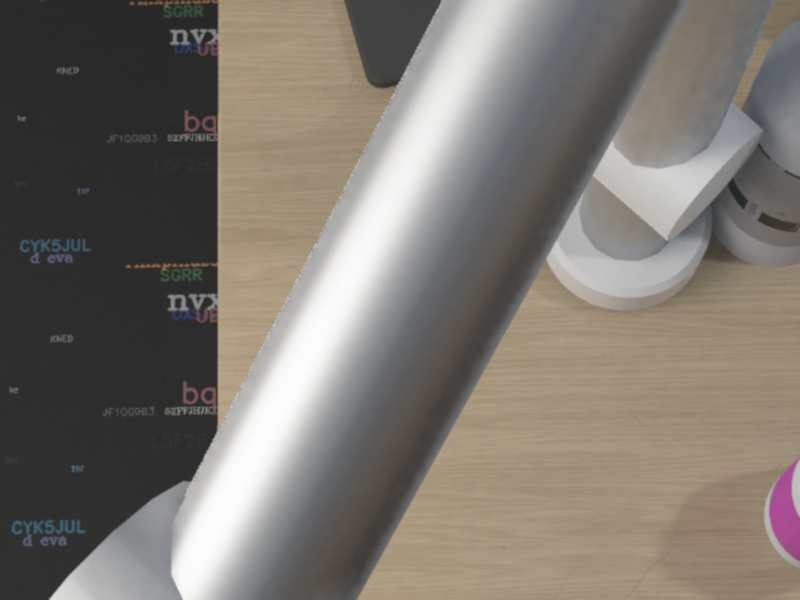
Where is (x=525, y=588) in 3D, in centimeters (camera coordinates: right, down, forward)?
(6.8, 15.7, 112.4)

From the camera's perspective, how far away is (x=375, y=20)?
1200mm

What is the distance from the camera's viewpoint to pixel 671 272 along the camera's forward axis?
3.727ft

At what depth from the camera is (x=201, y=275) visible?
1869mm

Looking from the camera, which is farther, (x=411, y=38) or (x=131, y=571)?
(x=411, y=38)

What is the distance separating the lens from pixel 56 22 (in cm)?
193.5

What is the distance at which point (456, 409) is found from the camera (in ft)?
1.769

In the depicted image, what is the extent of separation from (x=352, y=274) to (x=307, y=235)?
2.168 feet

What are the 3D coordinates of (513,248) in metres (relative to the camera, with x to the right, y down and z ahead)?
(0.028, -0.013, 0.515)

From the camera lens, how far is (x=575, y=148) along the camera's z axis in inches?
20.05

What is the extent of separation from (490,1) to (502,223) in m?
0.054

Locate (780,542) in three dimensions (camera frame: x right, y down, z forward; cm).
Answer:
(20.4, 13.0, 111.3)

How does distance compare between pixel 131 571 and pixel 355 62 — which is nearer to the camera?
pixel 131 571

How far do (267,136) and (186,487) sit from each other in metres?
0.640

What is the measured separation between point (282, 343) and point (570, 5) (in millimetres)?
115

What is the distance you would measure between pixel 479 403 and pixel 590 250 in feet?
0.344

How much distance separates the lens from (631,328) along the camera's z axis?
1164 millimetres

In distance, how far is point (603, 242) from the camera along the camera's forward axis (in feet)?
3.683

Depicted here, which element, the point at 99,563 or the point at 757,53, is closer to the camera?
the point at 99,563

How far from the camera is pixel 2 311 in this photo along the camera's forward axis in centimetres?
186.0
